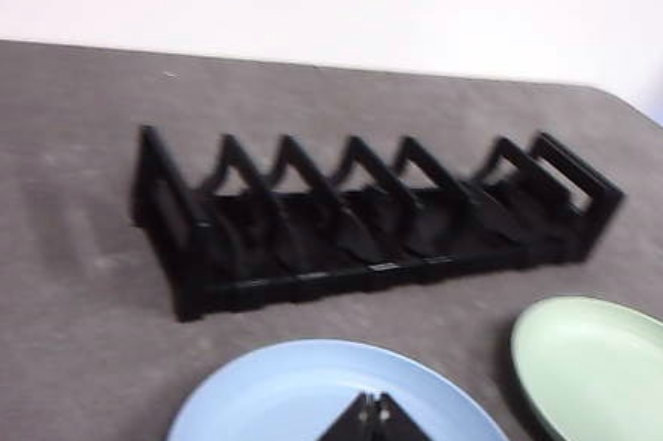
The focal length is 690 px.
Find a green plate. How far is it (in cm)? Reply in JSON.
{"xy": [643, 399], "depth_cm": 52.1}
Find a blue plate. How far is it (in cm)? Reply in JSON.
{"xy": [272, 415], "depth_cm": 40.4}
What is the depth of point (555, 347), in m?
0.53
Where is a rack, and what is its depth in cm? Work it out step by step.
Location: (370, 216)
Edges: (134, 223), (603, 230)
Apparent span = sqrt((603 - 134)**2 + (230 - 223)**2) = 469 px
Actual span ~ 41.0 cm
Depth = focal length * actual span / apparent span = 690 * 41.0 / 469 = 60.3 cm
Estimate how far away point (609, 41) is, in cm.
113.6
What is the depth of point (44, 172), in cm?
52.9
